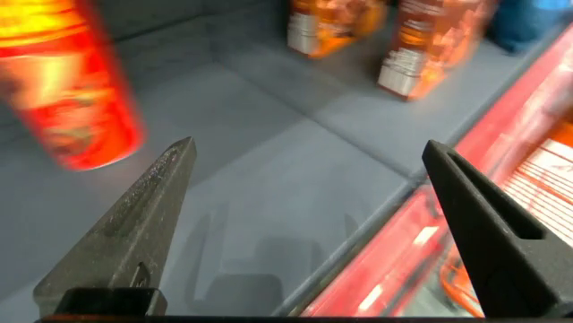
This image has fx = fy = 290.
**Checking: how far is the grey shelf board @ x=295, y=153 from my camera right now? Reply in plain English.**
Relative to the camera, the grey shelf board @ x=295, y=153 sits at a depth of 26.3 centimetres.

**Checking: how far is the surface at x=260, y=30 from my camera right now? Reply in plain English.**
Relative to the camera, the surface at x=260, y=30 sits at a depth of 41.0 centimetres.

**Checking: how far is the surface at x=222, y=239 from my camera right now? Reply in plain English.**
Relative to the camera, the surface at x=222, y=239 sits at a depth of 20.6 centimetres.

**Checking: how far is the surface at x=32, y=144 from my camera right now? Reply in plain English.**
Relative to the camera, the surface at x=32, y=144 sits at a depth of 26.6 centimetres.

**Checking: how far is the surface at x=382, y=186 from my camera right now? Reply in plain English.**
Relative to the camera, the surface at x=382, y=186 sits at a depth of 23.9 centimetres.

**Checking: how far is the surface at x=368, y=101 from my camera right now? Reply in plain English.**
Relative to the camera, the surface at x=368, y=101 sits at a depth of 31.3 centimetres.

